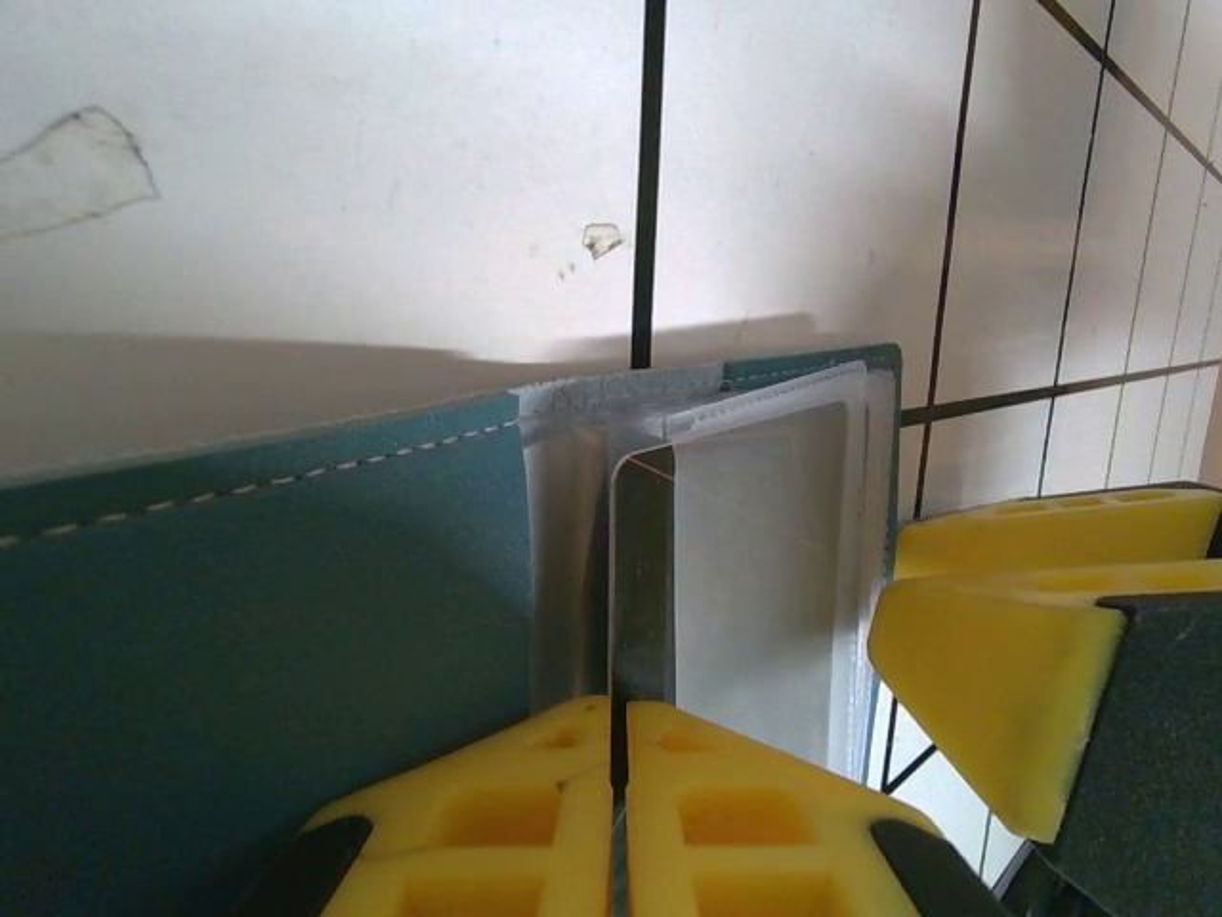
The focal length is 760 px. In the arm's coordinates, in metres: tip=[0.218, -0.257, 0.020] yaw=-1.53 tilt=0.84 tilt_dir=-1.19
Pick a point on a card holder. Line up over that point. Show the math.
Card holder: at (249, 631)
Going straight down, the gripper lands at: (551, 702)
Error right in the image ≈ -0.041 m
Error up in the image ≈ 0.027 m
Image right, in the arm's axes = (cos(yaw), sin(yaw)) = (cos(-1.53), sin(-1.53)) = (0.041, -0.999)
Image up, in the arm's axes = (-sin(yaw), cos(yaw)) = (0.999, 0.041)
Move = error right × image right + error up × image up = -0.041 × (0.041, -0.999) + 0.027 × (0.999, 0.041) = (0.025, 0.042) m
Goal = tip + move = (0.218, -0.257) + (0.025, 0.042) = (0.243, -0.215) m
Distance to move = √(0.025² + 0.042²) = 0.049 m
Already lined up (within 0.02 m)? 0.049 ≥ 0.02, so no
